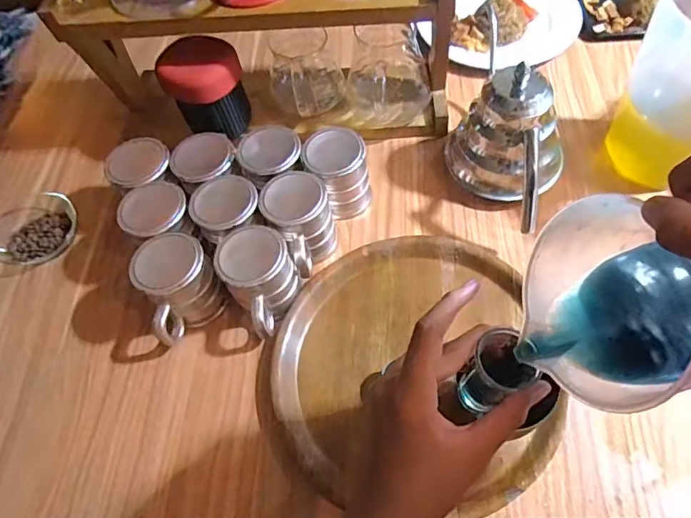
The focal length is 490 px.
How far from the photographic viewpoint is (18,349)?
1.864ft

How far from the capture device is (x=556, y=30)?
72.9cm

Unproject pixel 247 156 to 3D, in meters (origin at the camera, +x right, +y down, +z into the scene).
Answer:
(-0.109, -0.115, 0.563)

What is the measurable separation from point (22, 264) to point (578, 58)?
79.9 centimetres

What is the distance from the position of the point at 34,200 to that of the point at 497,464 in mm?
641

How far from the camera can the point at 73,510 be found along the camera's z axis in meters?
0.481

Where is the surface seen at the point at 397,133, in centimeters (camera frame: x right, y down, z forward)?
(7.2, -17.3, 67.4)

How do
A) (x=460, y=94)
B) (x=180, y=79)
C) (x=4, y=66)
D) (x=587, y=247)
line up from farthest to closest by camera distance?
(x=4, y=66) > (x=460, y=94) > (x=180, y=79) > (x=587, y=247)

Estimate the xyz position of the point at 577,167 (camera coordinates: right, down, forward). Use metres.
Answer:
(0.301, -0.119, 0.617)

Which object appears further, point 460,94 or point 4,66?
point 4,66

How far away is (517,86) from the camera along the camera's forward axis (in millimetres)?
520

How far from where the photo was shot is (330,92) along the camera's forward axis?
2.200 ft

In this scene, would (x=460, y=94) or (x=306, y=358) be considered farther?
(x=460, y=94)

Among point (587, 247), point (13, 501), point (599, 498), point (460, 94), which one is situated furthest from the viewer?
point (460, 94)

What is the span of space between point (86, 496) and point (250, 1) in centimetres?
51.9

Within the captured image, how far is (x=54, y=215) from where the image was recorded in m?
0.652

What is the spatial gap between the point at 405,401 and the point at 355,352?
0.782 feet

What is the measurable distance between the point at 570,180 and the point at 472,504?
1.335 feet

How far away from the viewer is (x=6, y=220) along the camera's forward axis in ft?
2.120

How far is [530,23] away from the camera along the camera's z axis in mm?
740

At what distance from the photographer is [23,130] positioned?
29.56 inches

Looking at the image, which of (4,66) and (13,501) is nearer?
(13,501)

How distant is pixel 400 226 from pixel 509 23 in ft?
1.238
